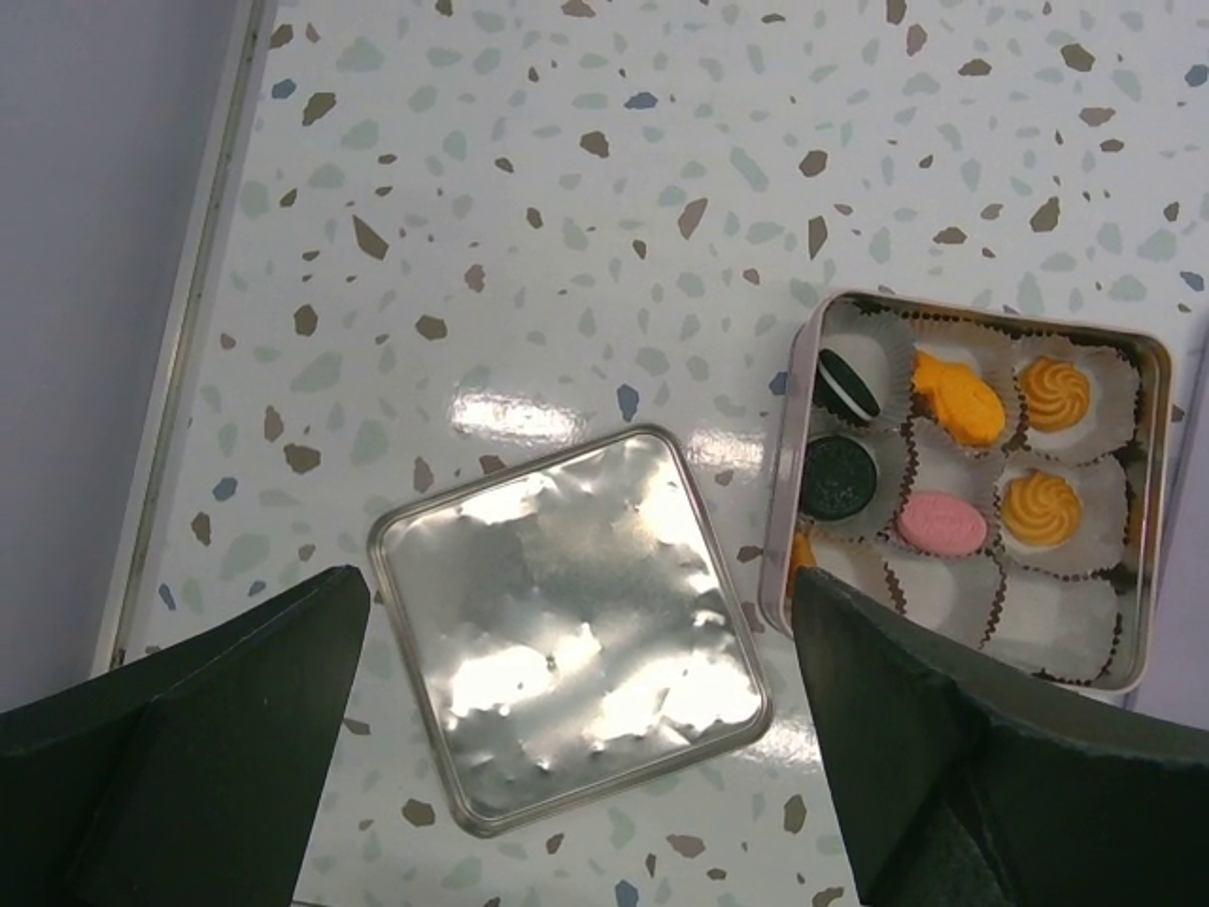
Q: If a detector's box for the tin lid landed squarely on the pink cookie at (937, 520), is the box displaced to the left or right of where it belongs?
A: right
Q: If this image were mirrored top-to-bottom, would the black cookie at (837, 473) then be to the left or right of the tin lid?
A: right
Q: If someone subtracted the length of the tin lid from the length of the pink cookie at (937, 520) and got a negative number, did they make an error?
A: no
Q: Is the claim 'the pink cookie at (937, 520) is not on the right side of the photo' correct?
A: no
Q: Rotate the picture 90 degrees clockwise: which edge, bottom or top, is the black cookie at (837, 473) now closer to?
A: bottom
